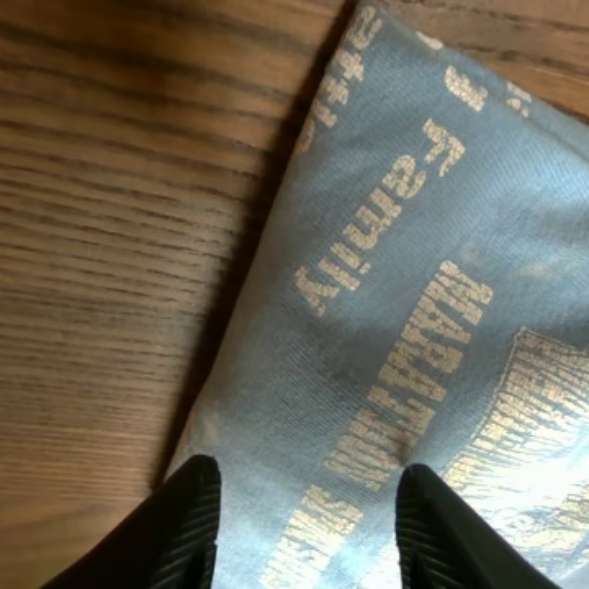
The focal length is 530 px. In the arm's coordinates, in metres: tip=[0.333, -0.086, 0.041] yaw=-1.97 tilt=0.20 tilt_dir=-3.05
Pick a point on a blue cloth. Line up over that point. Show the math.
Blue cloth: pixel (534, 318)
Spot straight below the gripper: (298, 392)
Error right in the picture: about 0.051 m
Error up in the picture: about 0.014 m
Picture right, in the arm's axes = (cos(yaw), sin(yaw)) = (cos(-1.97), sin(-1.97)) = (-0.389, -0.921)
Picture up, in the arm's axes = (-sin(yaw), cos(yaw)) = (0.921, -0.389)
Move = error right * picture right + error up * picture up = 0.051 * (-0.389, -0.921) + 0.014 * (0.921, -0.389) = (-0.007, -0.052) m
Target = tip + move = (0.333, -0.086) + (-0.007, -0.052) = (0.326, -0.138) m
Distance to move = sqrt((-0.007)^2 + (-0.052)^2) = 0.052 m
Lined up before the move (within 0.02 m)? 0.052 >= 0.02, so no
